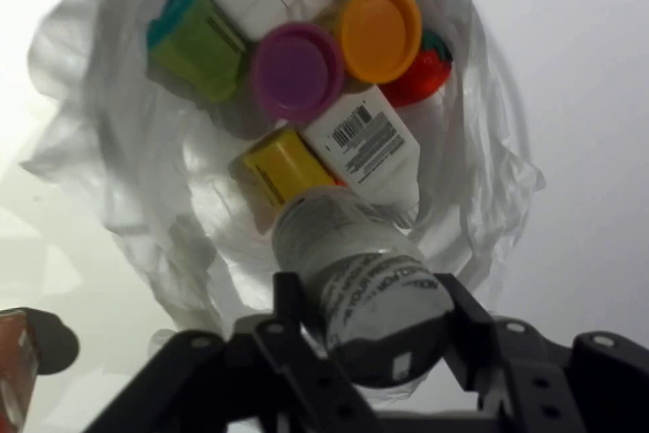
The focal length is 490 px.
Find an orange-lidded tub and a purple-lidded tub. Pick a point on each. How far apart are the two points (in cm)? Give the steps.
Orange-lidded tub: pixel (378, 35), depth ≈ 27.1 cm
Purple-lidded tub: pixel (298, 72), depth ≈ 26.8 cm
Difference across the image ≈ 4.9 cm
Depth difference = 27.1 − 26.8 = 0.3 cm
Total distance = √(difference across the image² + depth difference²) = √(4.9² + 0.3²) = 4.9 cm
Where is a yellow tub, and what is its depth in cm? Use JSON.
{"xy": [287, 165], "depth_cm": 30.3}
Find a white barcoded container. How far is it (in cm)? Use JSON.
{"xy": [368, 143], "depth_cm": 31.4}
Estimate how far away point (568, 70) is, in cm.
37.8
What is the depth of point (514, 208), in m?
0.298
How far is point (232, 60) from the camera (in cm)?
27.0
